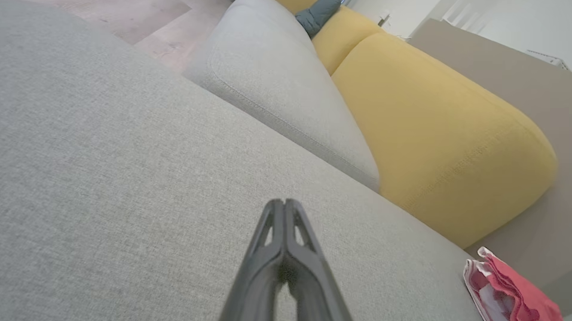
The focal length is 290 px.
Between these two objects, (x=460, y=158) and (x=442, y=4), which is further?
(x=442, y=4)

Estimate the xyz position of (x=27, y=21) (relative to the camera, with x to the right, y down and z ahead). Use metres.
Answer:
(-0.275, -0.149, 0.305)

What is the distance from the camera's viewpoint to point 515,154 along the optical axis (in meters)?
0.674

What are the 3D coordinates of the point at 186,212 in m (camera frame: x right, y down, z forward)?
(-0.079, 0.042, 0.228)

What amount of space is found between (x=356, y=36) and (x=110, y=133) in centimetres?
167.1

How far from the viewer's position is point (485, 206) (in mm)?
746

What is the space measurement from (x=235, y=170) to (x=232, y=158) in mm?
18

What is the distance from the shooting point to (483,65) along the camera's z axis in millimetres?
1212

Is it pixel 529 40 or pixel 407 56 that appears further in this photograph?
pixel 529 40

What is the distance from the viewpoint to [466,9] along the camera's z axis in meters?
1.721

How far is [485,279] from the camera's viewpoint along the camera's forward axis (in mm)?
450

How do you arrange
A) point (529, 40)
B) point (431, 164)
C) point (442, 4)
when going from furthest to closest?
point (442, 4)
point (529, 40)
point (431, 164)

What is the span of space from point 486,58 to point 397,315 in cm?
130.2

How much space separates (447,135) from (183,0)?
6.976 feet

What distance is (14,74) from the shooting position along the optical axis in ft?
0.760

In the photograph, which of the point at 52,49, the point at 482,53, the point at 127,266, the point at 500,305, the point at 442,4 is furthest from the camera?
the point at 442,4

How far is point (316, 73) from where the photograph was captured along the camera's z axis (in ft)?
3.743

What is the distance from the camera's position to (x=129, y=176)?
221mm

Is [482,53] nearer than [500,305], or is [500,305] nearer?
[500,305]

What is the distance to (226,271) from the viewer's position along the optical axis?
0.691 ft

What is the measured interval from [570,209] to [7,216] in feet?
3.416

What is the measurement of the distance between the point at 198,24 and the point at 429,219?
185.9cm

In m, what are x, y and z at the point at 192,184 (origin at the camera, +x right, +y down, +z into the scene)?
(-0.082, 0.021, 0.255)
